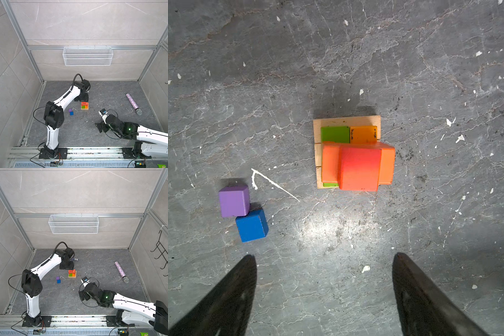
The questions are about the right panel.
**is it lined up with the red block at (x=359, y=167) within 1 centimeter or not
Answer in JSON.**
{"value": false}

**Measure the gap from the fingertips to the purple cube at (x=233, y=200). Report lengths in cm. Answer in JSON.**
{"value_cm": 16.4}

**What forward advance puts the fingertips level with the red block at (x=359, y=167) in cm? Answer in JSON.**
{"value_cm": 6.0}

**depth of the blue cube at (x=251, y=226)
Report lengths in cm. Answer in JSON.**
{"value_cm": 22.6}

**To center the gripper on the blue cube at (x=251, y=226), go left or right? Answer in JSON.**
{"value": "left"}

